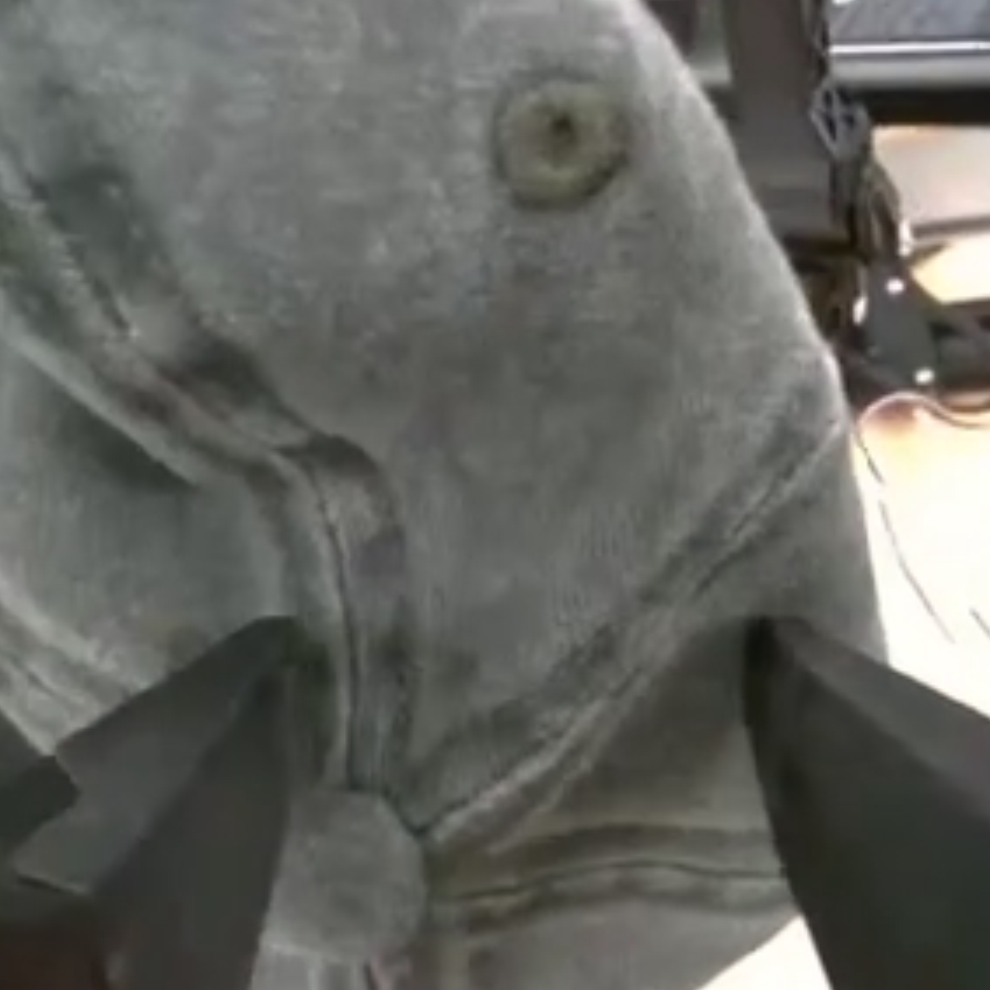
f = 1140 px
width (the top button) (inches) = 0.4
range to the top button (inches) = 3.6
